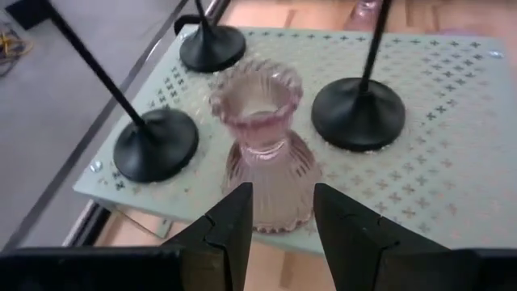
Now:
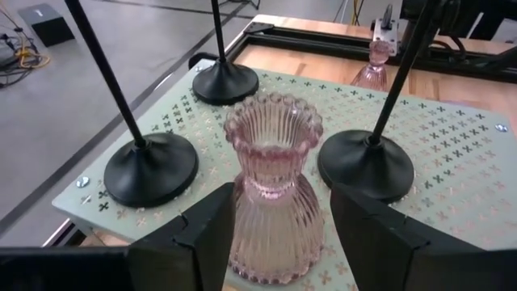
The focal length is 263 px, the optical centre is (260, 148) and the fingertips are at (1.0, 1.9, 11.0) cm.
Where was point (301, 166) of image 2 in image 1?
[288, 127]
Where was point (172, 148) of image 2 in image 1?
[170, 123]
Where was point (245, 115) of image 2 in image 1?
[228, 88]
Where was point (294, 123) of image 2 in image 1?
[276, 87]
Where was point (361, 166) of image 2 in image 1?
[352, 114]
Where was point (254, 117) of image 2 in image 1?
[237, 88]
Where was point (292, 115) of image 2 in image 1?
[273, 79]
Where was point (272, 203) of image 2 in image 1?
[268, 163]
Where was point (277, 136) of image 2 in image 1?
[262, 102]
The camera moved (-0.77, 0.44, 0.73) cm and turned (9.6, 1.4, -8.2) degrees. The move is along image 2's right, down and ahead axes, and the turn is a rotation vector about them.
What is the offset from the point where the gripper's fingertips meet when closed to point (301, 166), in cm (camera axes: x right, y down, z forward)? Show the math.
In image 1: (288, 127)
Lens distortion: small
With the camera's turn undone = (288, 127) rotated by (-9.6, -1.4, 8.2) degrees = (281, 175)
Disparity in x = 281 − 301 = -20 px
Pixels from centre = 281 − 260 = 21 px
Depth = (focal length × move right − pixels from centre × move ahead) / disparity = (263 × (-0.77) − 21 × 0.73) / (-20) = (-202.51 − 15.33) / (-20) = -217.84 / (-20) = 10.9 cm
Right of the camera = (x − centre x) × depth / focal length = (301 − 260) × 10.9 / 263 = 1.7 cm
Down from the camera = (y − centre y) × depth / focal length = (166 − 148) × 10.9 / 263 = 0.7 cm
Offset = (right, down, depth) − fingertips = (1.7, 0.7, 10.9) − (1.0, 1.9, 11.0) = (0.7, -1.2, -0.1) cm
Between the fingers? maybe
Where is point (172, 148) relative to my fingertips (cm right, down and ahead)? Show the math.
In image 1: (170, 123)
Lens distortion: small
With the camera's turn undone = (170, 123) rotated by (-9.6, -1.4, 8.2) degrees = (165, 154)
Disparity in x = 165 − 172 = -7 px, too small to triangulate
Depth ≈ 19.6 cm
Right of the camera = (x − centre x) × depth / focal length = (172 − 260) × 19.6 / 263 = -6.6 cm
Down from the camera = (y − centre y) × depth / focal length = (148 − 148) × 19.6 / 263 = 0.0 cm
Offset = (right, down, depth) − fingertips = (-6.6, 0.0, 19.6) − (1.0, 1.9, 11.0) = (-7.6, -1.9, 8.6) cm
Between the fingers? no
